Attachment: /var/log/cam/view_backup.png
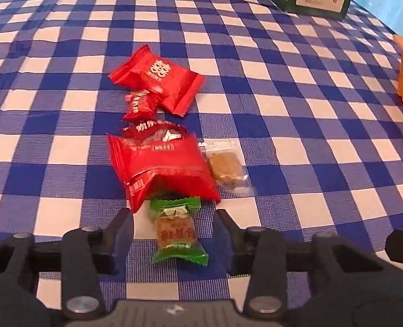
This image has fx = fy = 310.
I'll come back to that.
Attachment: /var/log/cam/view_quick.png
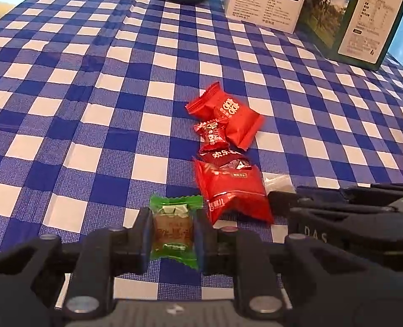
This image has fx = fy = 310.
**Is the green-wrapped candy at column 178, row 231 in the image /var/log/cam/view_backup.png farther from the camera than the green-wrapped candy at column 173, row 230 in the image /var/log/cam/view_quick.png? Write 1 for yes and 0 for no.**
1

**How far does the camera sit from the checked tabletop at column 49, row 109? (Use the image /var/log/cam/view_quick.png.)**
267 mm.

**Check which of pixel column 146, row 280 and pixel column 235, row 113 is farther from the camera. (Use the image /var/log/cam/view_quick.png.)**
Pixel column 235, row 113.

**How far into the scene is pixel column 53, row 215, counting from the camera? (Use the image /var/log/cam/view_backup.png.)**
175 mm.

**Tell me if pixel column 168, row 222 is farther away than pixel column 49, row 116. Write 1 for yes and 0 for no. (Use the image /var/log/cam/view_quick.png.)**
0

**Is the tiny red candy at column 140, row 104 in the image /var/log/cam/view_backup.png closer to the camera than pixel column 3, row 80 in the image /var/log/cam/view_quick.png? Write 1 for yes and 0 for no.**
1

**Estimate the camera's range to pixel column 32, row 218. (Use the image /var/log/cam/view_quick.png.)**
195 mm.

